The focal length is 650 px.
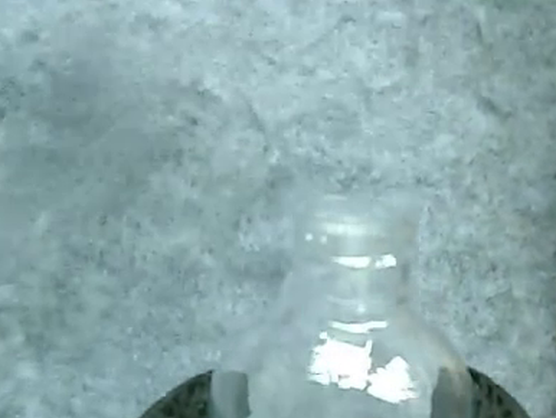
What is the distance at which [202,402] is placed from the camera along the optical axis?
0.107m

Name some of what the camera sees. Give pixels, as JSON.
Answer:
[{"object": "clear bottle", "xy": [349, 365]}]

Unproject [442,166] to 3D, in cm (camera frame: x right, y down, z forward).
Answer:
(4.6, -1.2, 17.8)

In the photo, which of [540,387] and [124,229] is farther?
[124,229]

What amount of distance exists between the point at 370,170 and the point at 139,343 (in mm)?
77

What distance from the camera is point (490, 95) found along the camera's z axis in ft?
0.606

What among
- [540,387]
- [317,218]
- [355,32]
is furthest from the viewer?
[355,32]

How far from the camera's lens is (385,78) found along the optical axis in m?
0.190

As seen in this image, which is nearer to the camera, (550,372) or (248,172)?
(550,372)

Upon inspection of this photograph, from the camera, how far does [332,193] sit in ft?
0.583

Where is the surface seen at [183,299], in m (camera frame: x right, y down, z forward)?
(-0.024, 0.023, 0.171)

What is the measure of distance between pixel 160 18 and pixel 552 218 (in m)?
0.128

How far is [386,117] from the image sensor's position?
18.5 cm

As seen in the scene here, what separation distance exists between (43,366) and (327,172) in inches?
3.48

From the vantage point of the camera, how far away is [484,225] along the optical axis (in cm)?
17.1

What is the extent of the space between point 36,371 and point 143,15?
0.107 meters

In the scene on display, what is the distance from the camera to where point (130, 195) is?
183 millimetres

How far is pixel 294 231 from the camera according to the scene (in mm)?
174
